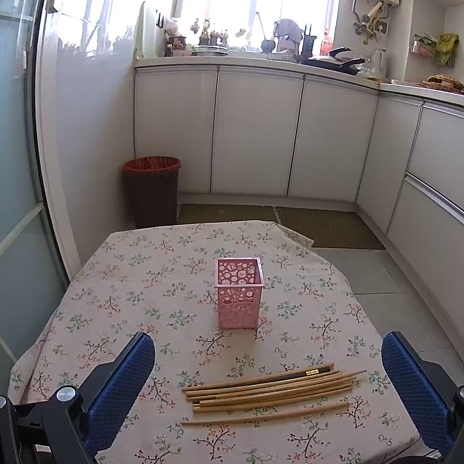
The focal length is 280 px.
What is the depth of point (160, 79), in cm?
103.0
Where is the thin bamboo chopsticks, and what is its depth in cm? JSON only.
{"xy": [269, 390], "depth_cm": 37.3}
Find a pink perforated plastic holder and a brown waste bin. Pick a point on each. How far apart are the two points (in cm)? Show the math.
Pink perforated plastic holder: at (238, 293), depth ≈ 42.7 cm
Brown waste bin: at (151, 190), depth ≈ 106.8 cm
Gap in the image plane ≈ 55.3 cm
Depth gap = 106.8 - 42.7 = 64.1 cm
Total distance = √(gap in the image plane² + depth gap²) = √(55.3² + 64.1²) = 84.7 cm
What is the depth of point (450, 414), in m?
0.061
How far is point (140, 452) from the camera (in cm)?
26.6
